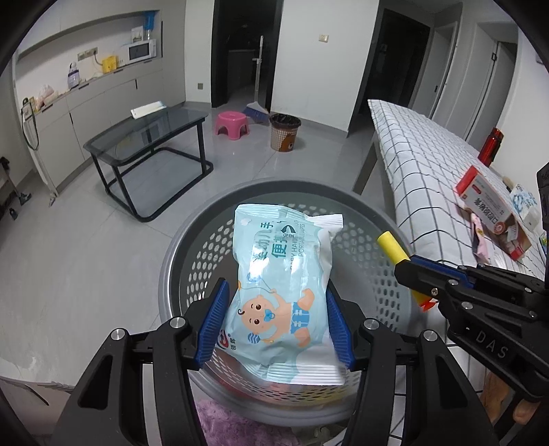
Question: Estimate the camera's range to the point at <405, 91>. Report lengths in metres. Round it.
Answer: 2.41 metres

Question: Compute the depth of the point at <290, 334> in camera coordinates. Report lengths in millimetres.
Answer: 86 millimetres

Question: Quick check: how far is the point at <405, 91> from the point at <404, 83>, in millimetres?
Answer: 161 millimetres

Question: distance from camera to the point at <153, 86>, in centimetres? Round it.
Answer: 171 centimetres

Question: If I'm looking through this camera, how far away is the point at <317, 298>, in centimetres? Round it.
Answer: 9 centimetres

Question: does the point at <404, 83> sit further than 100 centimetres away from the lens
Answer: Yes

